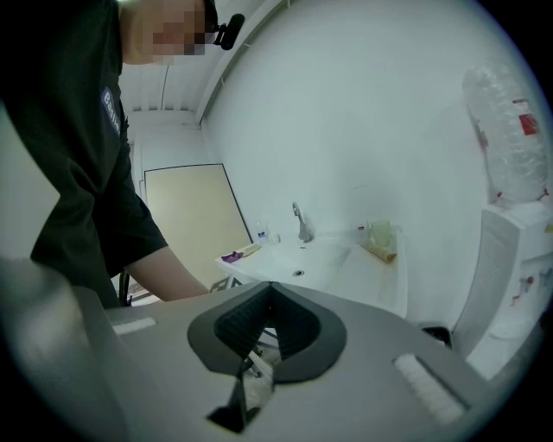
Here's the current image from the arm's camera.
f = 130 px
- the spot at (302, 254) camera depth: 75.4 cm
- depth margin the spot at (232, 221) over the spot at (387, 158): 89.8 cm
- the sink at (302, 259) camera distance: 75.5 cm
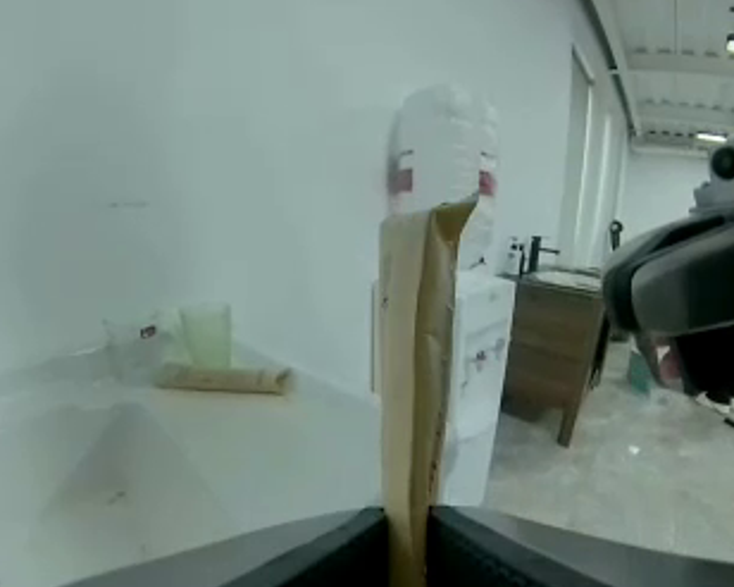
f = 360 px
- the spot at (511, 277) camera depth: 154.6 cm
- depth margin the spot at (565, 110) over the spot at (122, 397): 163.5 cm
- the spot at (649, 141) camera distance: 404.8 cm
